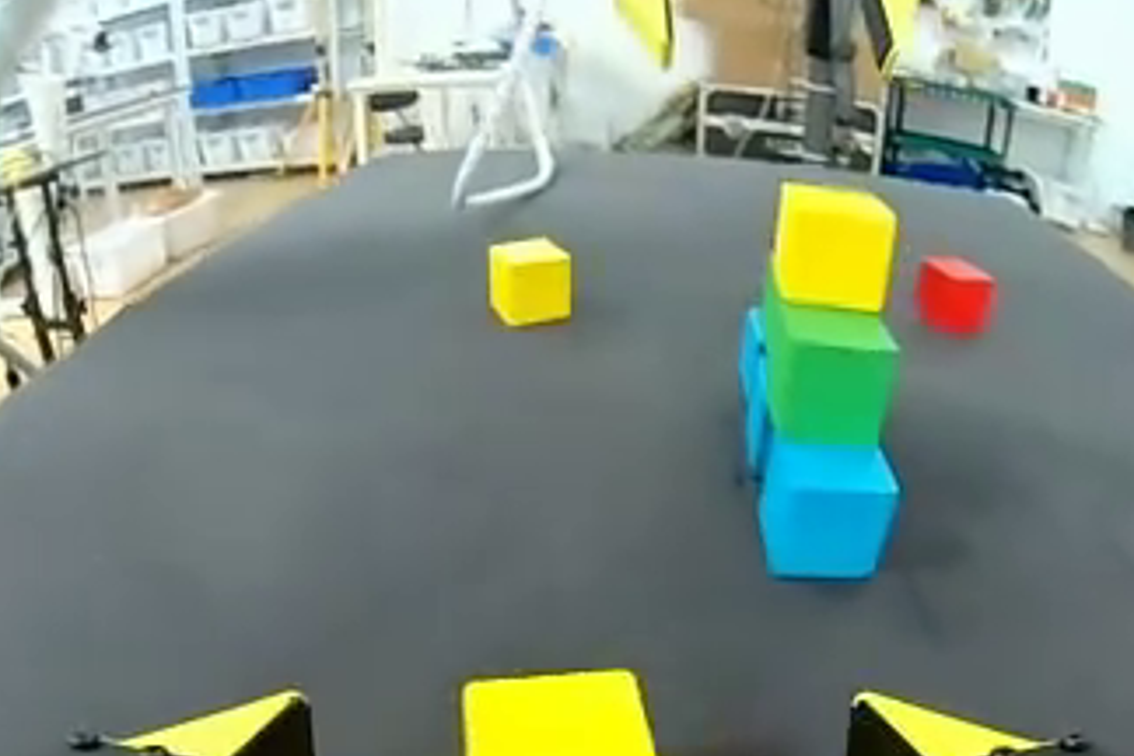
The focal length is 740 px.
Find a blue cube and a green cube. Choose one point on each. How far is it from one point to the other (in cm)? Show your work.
Blue cube: pixel (831, 498), depth ≈ 18.2 cm
Green cube: pixel (838, 358), depth ≈ 18.5 cm
Gap across the image ≈ 3.6 cm
Depth gap = 18.5 - 18.2 = 0.3 cm
Distance = √(gap across the image² + depth gap²) = √(3.6² + 0.3²) = 3.6 cm
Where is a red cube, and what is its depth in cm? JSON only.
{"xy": [953, 288], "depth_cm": 33.9}
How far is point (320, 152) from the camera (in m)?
3.958
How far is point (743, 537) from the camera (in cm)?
20.9
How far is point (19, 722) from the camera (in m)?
0.131
